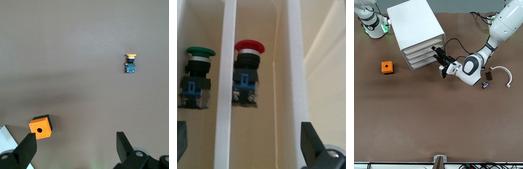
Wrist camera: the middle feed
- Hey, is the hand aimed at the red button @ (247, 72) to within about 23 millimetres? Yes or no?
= No.
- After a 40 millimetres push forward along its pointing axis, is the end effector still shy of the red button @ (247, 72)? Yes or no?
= Yes.
